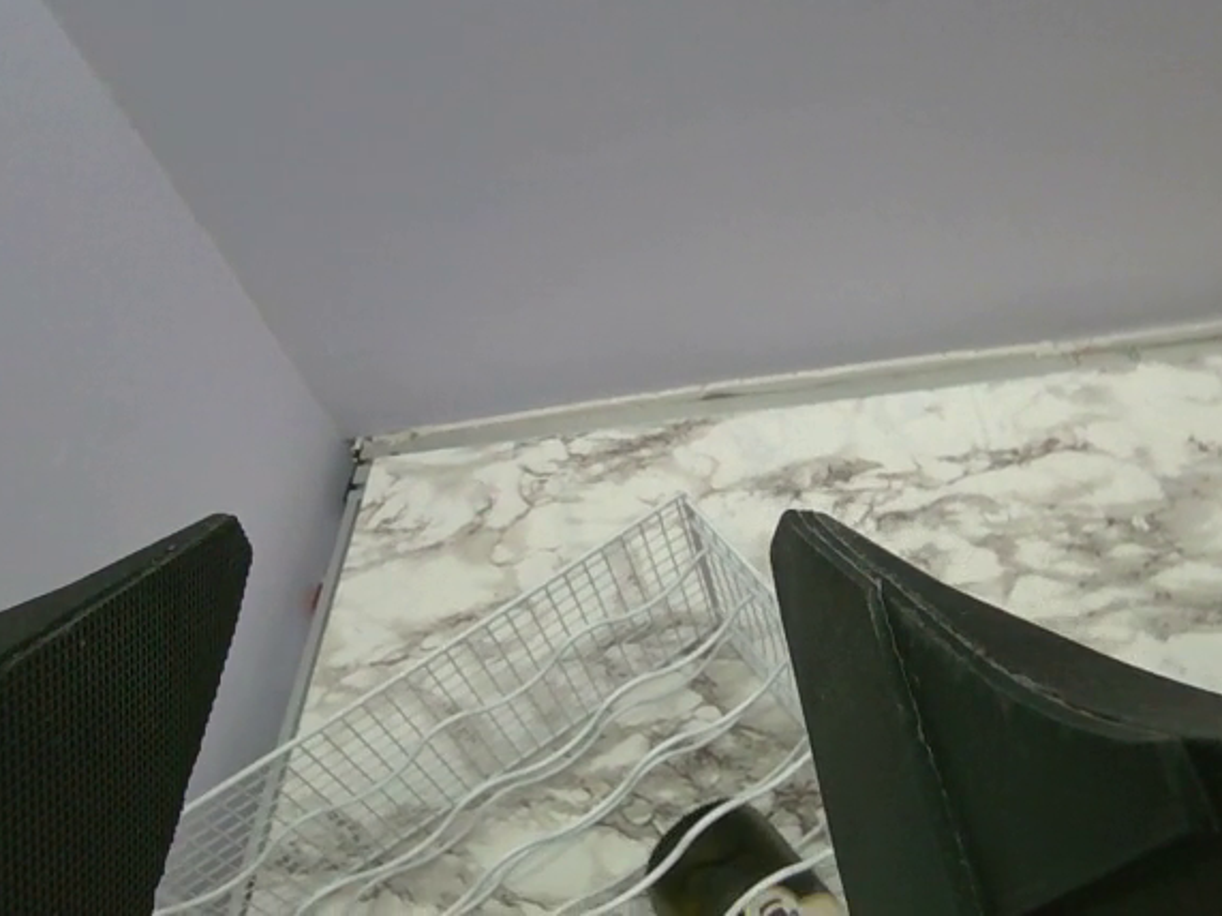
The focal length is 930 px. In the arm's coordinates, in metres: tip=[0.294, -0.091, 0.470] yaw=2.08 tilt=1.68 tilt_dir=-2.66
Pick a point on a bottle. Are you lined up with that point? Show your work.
Bottle: pixel (737, 850)
Where the gripper would land if it went straight down: below the picture
Offset right in the picture: about 0.009 m
Offset up in the picture: about 0.098 m
Picture right, in the arm's axes = (cos(yaw), sin(yaw)) = (cos(2.08), sin(2.08)) = (-0.487, 0.873)
Picture up, in the arm's axes = (-sin(yaw), cos(yaw)) = (-0.873, -0.487)
Move = offset right * picture right + offset up * picture up = 0.009 * (-0.487, 0.873) + 0.098 * (-0.873, -0.487) = (-0.090, -0.040) m
Goal = tip + move = (0.294, -0.091) + (-0.090, -0.040) = (0.204, -0.131) m
Length of the move = sqrt((-0.090)^2 + (-0.040)^2) = 0.098 m
Lined up (within 0.02 m)? 0.098 >= 0.02, so no
